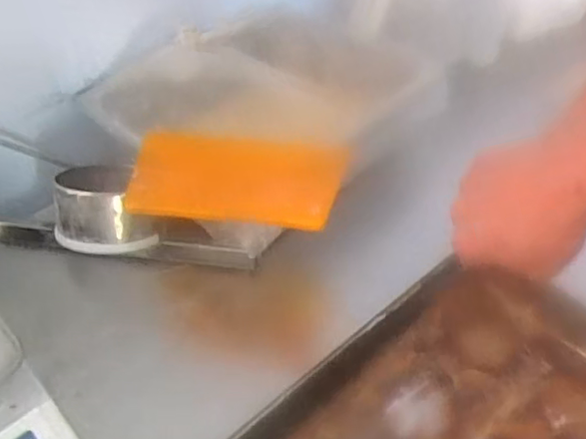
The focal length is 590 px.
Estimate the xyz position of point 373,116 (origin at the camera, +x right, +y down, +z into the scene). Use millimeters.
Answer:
(92, -118, 671)

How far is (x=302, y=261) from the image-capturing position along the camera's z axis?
58.1 centimetres

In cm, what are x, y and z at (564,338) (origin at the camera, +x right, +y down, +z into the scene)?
(23.7, 10.4, 51.2)

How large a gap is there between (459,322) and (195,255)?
256 millimetres

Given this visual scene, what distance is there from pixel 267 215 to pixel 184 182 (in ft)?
0.272

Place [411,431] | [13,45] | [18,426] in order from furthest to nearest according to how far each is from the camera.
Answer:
[13,45], [411,431], [18,426]

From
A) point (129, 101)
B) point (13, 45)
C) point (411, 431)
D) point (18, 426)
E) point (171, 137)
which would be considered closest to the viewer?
point (18, 426)

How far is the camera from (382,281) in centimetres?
58.3

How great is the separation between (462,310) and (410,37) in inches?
17.86

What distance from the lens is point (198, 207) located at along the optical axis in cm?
48.0

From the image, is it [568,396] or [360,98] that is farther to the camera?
[360,98]

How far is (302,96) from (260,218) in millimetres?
235

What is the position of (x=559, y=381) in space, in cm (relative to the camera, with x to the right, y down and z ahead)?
(22.1, 13.5, 48.6)

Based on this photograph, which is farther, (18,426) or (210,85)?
(210,85)

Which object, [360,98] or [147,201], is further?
[360,98]

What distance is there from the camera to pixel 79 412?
468 mm

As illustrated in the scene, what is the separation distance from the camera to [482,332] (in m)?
0.520

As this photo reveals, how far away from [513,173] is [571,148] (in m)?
0.043

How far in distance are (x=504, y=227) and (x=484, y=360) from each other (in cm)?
15.6

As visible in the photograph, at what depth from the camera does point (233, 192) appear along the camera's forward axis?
49.4 centimetres

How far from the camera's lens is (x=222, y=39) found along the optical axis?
0.693 metres

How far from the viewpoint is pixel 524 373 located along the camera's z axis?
0.493 metres

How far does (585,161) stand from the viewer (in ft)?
1.171
